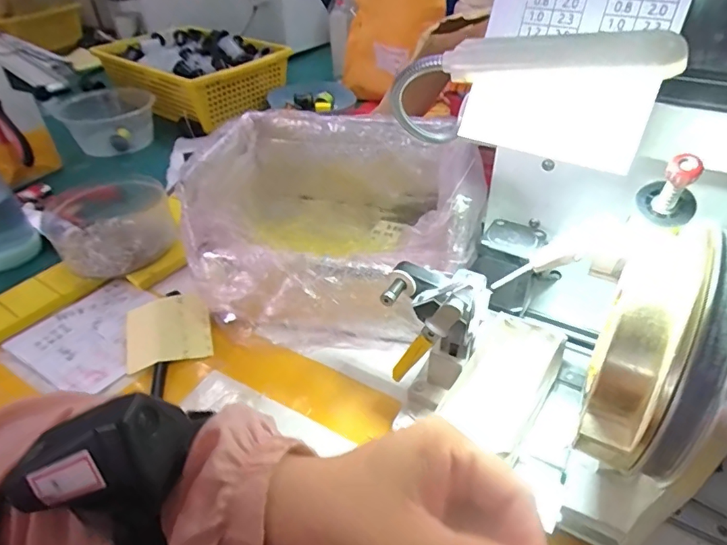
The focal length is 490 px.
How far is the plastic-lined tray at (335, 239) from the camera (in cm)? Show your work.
Opposite edges: (181, 227), (481, 227)
True span ≈ 27.4 cm
Apparent span = 481 − 181 = 300 px
Distance = focal length × true span / apparent span = 490 × 27.4 / 300 = 44.8 cm
